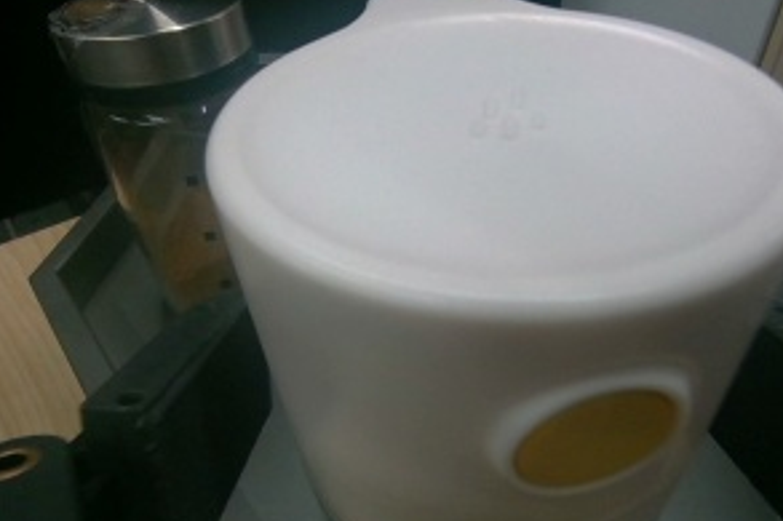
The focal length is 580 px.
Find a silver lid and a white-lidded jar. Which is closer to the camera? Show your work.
Silver lid: at (142, 33), depth ≈ 15.4 cm
White-lidded jar: at (517, 180), depth ≈ 5.0 cm
Comparison: 5.0 < 15.4
Closer to the camera: white-lidded jar
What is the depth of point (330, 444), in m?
0.063
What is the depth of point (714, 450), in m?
0.173
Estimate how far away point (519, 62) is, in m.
0.065
